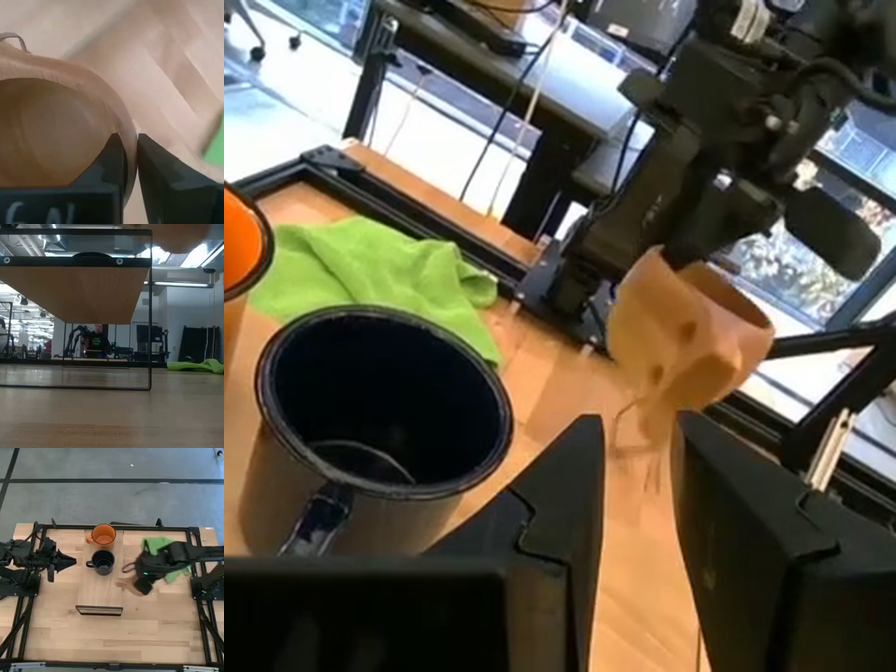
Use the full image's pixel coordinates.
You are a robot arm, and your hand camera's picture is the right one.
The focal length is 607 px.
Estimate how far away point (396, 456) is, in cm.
32.0
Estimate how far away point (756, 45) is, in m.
0.33
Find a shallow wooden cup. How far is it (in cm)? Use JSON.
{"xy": [693, 337], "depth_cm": 38.0}
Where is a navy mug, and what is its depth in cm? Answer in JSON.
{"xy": [375, 439], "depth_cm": 31.7}
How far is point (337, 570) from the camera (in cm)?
3.5
